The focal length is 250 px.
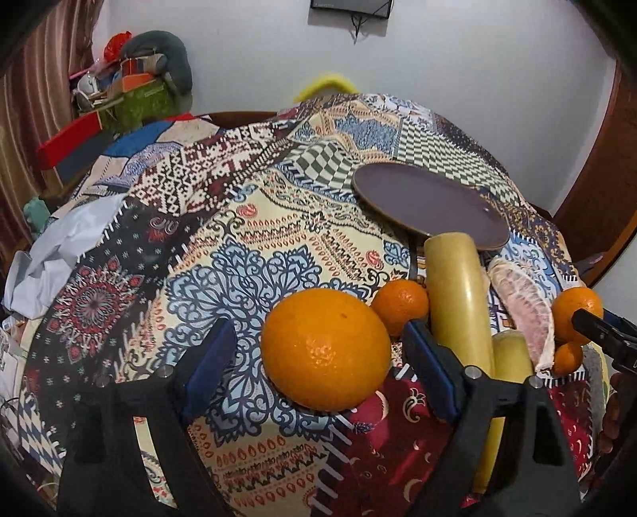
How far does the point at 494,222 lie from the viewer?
0.232 metres

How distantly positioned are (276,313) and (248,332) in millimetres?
28

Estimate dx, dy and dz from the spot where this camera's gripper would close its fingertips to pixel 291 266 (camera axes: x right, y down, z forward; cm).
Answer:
(-1.9, -2.8, 3.7)

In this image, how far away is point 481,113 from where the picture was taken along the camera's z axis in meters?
1.083

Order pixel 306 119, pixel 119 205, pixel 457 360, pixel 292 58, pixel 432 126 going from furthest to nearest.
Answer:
pixel 292 58 → pixel 432 126 → pixel 306 119 → pixel 119 205 → pixel 457 360

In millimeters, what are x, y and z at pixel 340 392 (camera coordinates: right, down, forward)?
(9, 55, 88)

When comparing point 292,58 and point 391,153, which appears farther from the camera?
point 292,58

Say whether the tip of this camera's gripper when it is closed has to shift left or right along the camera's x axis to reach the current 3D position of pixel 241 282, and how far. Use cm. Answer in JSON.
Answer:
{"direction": "left", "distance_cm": 4.7}

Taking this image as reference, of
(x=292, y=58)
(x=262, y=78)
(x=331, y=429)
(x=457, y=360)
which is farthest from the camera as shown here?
(x=262, y=78)

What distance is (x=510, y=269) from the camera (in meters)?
0.179

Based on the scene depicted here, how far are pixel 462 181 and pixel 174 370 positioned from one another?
43.2 centimetres

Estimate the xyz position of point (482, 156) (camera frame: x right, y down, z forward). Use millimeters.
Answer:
(404, -247, 471)

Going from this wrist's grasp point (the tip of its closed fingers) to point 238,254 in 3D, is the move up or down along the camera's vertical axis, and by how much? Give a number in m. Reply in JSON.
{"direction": "up", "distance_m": 0.036}

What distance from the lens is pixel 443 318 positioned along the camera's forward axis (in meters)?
0.118

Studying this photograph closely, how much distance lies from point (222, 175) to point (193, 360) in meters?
0.217

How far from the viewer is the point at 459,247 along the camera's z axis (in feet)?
0.424

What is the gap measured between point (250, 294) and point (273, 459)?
9.2 cm

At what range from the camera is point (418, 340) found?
0.292 ft

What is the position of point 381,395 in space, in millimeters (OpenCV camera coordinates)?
(34, 76, 114)

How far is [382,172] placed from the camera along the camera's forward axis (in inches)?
11.24

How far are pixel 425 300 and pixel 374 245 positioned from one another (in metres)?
0.073

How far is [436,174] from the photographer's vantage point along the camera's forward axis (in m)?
0.312

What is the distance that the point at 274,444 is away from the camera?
85mm

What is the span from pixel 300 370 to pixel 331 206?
0.541 feet

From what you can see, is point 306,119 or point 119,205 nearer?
point 119,205

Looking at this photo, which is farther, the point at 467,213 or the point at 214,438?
the point at 467,213

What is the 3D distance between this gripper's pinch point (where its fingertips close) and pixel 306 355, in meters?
0.042
